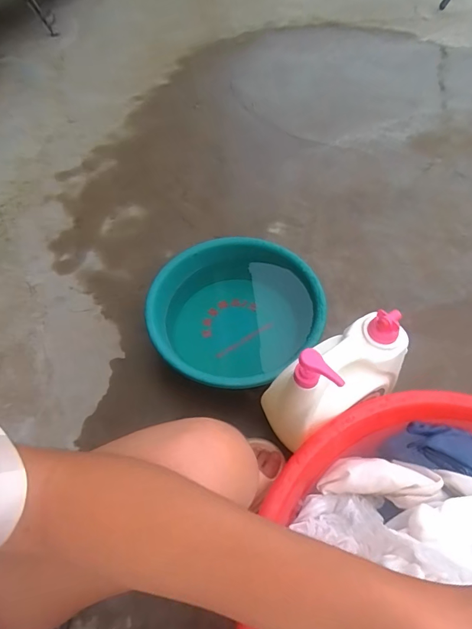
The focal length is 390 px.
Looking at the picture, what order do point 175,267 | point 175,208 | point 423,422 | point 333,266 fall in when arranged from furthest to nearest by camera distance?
point 175,208, point 333,266, point 175,267, point 423,422

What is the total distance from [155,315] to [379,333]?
0.43 meters

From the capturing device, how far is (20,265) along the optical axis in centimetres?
107.7

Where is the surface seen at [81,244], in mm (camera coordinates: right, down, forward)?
(-433, -198, 1089)

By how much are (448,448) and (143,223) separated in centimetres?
91.3

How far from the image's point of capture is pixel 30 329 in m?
0.94

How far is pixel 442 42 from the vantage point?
176.1 cm

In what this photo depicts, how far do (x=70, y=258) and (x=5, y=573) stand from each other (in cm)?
87.0

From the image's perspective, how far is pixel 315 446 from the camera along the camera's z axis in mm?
564

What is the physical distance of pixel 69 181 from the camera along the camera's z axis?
129.4 cm

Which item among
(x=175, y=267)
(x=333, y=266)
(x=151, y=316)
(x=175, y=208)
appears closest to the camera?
(x=151, y=316)

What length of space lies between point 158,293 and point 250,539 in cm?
65.1

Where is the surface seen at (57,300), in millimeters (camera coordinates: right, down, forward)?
(-453, -37, 983)

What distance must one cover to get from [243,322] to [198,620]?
53.2cm

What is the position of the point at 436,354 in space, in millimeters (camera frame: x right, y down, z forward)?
(441, 86, 849)

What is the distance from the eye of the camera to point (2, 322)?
0.97 m

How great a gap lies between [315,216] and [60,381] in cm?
78.3

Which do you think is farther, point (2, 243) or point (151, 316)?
point (2, 243)

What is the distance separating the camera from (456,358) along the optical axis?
0.85 m

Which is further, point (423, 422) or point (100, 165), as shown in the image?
point (100, 165)

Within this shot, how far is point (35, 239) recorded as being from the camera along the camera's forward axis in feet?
3.73

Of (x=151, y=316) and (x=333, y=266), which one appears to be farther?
(x=333, y=266)

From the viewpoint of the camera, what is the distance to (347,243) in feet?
3.46
